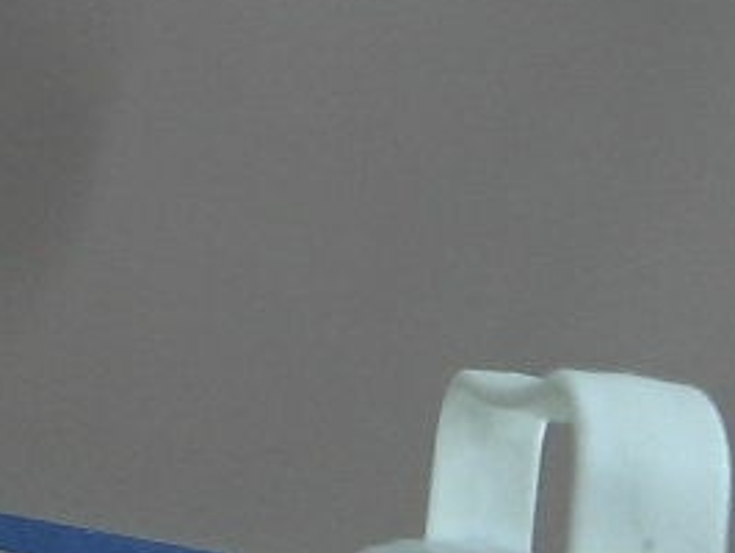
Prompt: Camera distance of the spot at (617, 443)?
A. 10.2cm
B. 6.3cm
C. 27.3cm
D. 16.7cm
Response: D

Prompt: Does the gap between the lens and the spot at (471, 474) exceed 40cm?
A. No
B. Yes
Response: A

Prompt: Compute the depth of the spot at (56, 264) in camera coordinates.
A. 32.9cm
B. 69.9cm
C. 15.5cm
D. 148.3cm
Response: A

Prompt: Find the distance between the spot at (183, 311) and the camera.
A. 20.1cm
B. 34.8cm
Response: B

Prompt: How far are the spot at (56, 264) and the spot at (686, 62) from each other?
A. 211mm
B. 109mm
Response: A

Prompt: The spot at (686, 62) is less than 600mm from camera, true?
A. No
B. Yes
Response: B

